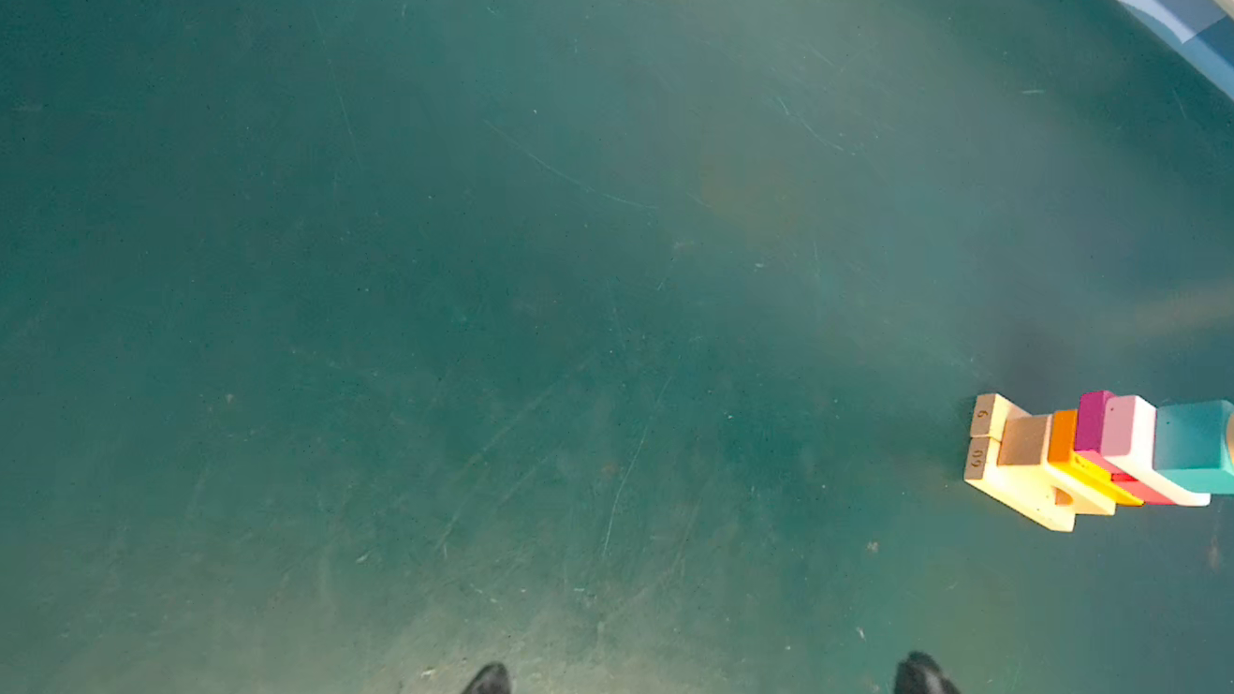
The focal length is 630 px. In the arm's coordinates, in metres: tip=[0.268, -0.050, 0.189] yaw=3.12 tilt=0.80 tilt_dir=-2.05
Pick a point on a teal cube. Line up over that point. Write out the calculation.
Teal cube: at (1193, 458)
Spot straight below the gripper: (510, 565)
Error right in the picture ≈ 0.266 m
Error up in the picture ≈ 0.039 m
Picture right, in the arm's axes = (cos(yaw), sin(yaw)) = (cos(3.12), sin(3.12)) = (-1.000, 0.022)
Picture up, in the arm's axes = (-sin(yaw), cos(yaw)) = (-0.022, -1.000)
Move = error right × picture right + error up × picture up = 0.266 × (-1.000, 0.022) + 0.039 × (-0.022, -1.000) = (-0.267, -0.033) m
New position = tip + move = (0.268, -0.050) + (-0.267, -0.033) = (0.001, -0.083) m
Distance to move = √((-0.267)² + (-0.033)²) = 0.269 m
Lined up before the move (within 0.02 m)? 0.269 ≥ 0.02, so no
